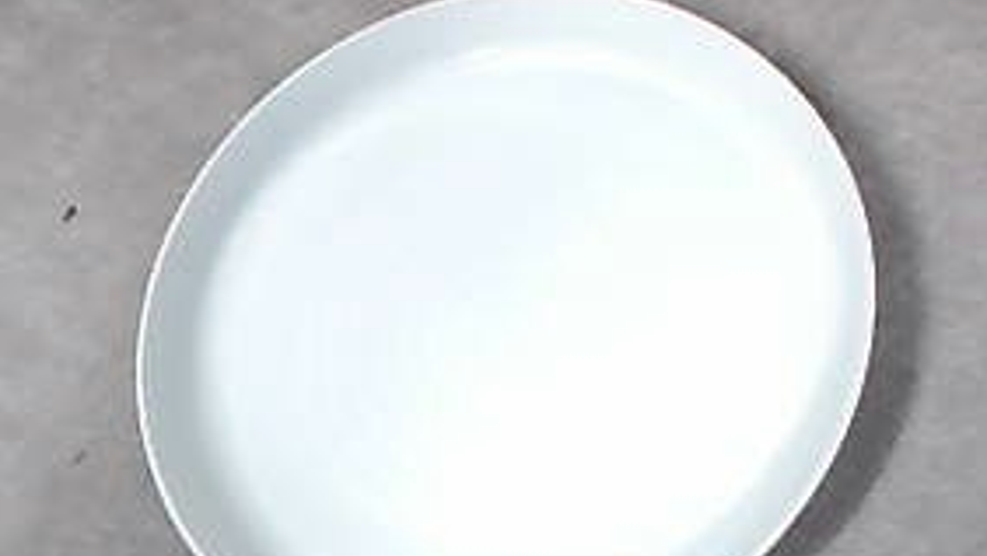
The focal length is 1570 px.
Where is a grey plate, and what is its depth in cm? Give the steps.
Position in the image: (512, 323)
Endpoints: (138, 335), (873, 335)
Size in pixels = 873 - 138 = 735 px
Actual size ≈ 18.6 cm
Depth = focal length * actual size / size in pixels = 1570 * 18.6 / 735 = 39.7 cm
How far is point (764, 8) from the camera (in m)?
0.418
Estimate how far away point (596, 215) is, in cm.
40.3
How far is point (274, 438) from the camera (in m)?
0.405
